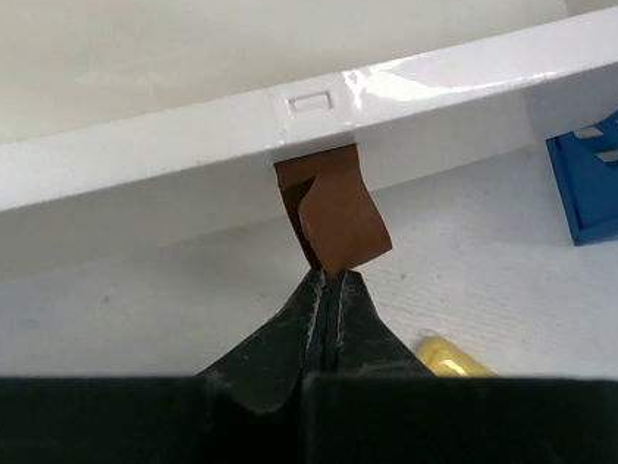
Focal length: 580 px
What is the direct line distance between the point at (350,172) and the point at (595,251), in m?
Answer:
about 0.194 metres
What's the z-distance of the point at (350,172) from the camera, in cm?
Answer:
about 13.4 centimetres
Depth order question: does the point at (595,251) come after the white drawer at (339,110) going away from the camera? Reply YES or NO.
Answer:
YES
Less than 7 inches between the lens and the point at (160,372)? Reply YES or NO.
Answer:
NO
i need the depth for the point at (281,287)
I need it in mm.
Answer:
about 264 millimetres
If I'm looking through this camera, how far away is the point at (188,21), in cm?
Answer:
about 20.7 centimetres
